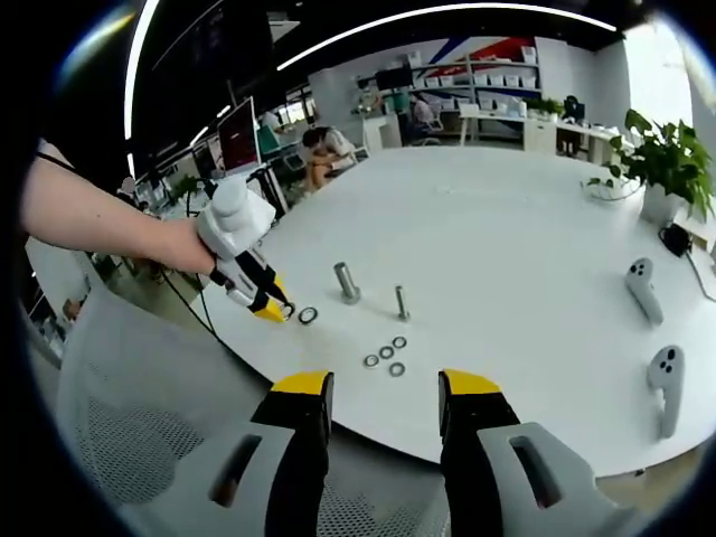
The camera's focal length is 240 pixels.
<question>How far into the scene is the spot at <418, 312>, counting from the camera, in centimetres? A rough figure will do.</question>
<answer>33</answer>
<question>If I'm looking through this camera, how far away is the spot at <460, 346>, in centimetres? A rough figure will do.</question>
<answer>27</answer>
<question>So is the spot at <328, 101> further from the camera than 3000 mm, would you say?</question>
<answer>Yep.</answer>
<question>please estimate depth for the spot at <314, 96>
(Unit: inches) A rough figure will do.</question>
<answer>167</answer>
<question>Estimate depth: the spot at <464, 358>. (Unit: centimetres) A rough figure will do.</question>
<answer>26</answer>
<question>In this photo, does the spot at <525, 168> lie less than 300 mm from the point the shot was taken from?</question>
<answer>Nope.</answer>
